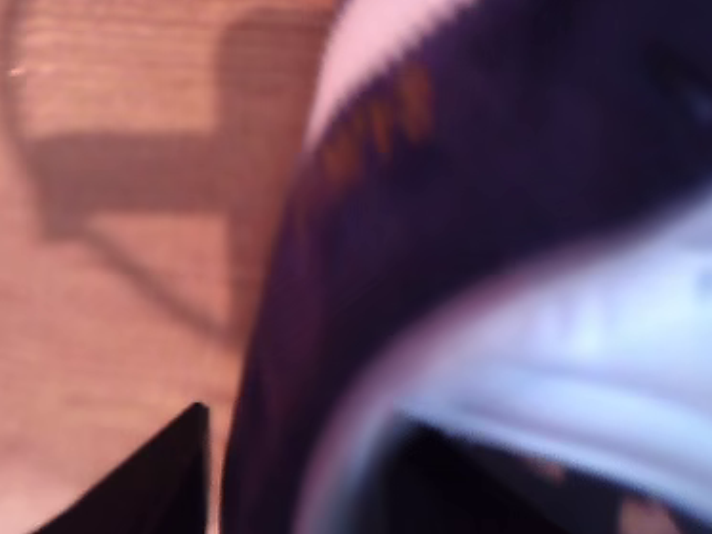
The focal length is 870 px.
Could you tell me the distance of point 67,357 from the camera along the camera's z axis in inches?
6.17

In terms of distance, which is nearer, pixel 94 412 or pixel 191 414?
pixel 191 414

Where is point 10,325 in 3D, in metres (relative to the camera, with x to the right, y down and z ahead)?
(-0.063, 0.011, 0.153)

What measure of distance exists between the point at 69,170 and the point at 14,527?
0.258 feet

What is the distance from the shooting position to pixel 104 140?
14.0 centimetres

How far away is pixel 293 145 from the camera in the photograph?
0.468ft

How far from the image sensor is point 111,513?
0.094m

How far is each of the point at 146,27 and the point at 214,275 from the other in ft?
0.144

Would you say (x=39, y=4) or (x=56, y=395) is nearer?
(x=39, y=4)

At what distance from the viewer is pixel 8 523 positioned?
172 mm

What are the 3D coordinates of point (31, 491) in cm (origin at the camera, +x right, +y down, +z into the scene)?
(-6.4, 4.5, 16.9)

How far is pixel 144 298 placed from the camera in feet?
0.500

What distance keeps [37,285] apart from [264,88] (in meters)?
0.054

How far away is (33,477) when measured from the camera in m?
0.168

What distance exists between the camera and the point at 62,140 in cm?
14.0

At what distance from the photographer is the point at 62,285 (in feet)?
0.494

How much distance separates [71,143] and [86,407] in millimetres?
52

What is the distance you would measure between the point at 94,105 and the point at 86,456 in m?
0.070

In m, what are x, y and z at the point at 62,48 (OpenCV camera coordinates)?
(-0.047, -0.035, 0.134)

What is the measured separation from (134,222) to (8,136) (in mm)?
25
